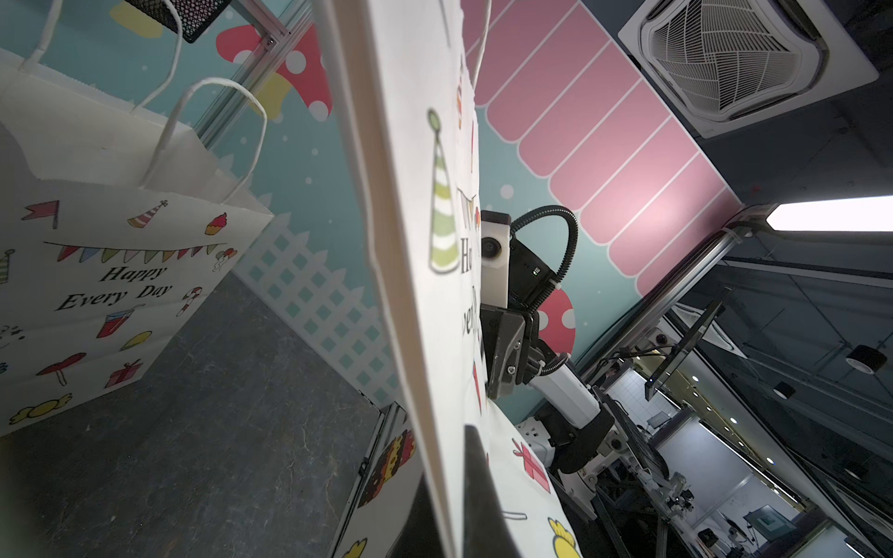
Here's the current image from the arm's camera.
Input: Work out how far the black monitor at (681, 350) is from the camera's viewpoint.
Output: 583 mm
